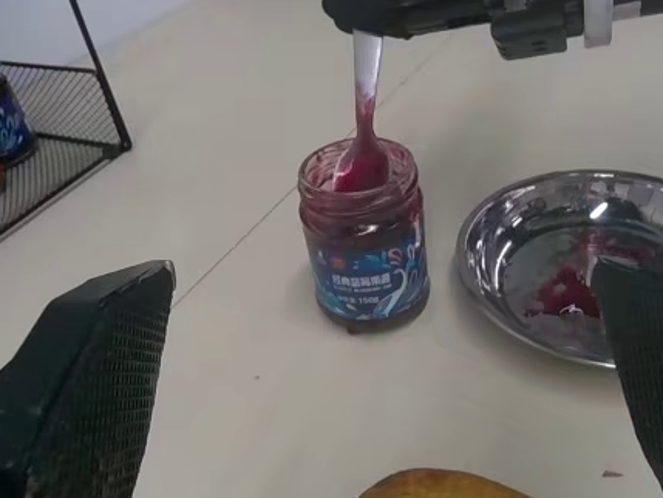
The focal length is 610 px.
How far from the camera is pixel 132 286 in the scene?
0.08 meters

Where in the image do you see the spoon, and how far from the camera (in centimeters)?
(363, 115), 25.0 centimeters

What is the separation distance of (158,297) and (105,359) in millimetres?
24

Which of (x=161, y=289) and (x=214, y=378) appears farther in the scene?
(x=214, y=378)

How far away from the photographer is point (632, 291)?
91 millimetres

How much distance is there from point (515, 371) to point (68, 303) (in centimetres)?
22.1

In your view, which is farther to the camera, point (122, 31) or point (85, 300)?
point (122, 31)

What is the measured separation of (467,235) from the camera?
30.1cm

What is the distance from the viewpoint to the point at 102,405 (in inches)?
2.86

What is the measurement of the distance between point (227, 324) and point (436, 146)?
0.641 ft

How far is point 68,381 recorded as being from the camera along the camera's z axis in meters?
0.07

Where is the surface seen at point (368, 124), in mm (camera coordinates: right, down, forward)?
(15, -51, 253)

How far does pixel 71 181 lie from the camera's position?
0.45m

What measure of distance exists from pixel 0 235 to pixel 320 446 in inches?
11.16

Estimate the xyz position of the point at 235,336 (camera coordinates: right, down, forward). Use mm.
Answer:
(-47, 43, 306)

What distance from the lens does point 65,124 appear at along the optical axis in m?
0.54

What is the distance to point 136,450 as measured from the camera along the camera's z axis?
85 millimetres

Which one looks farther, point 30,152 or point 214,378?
point 30,152
